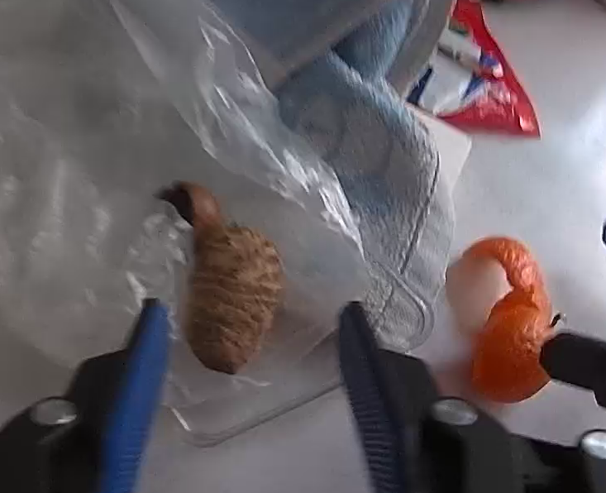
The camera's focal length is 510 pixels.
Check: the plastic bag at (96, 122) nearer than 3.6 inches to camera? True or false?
False

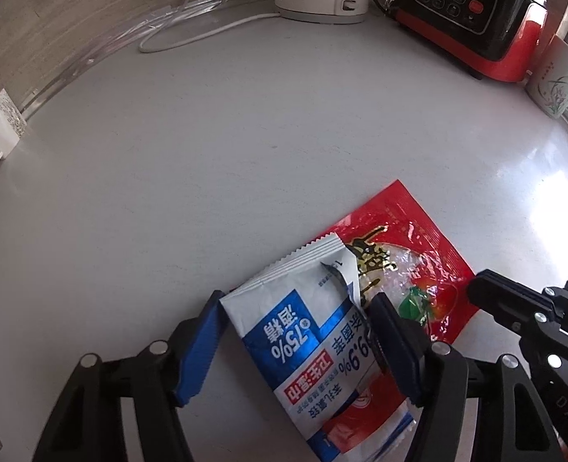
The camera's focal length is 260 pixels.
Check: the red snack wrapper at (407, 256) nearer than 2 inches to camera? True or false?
False

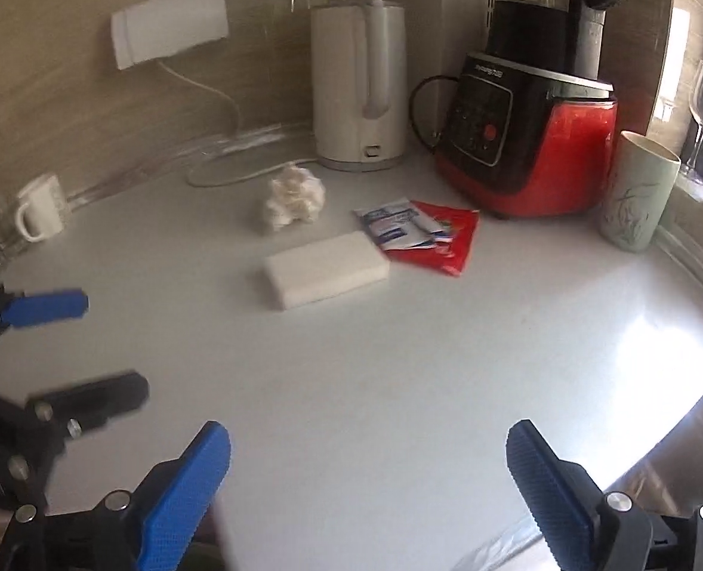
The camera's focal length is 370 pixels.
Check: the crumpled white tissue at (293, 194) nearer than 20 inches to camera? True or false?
True

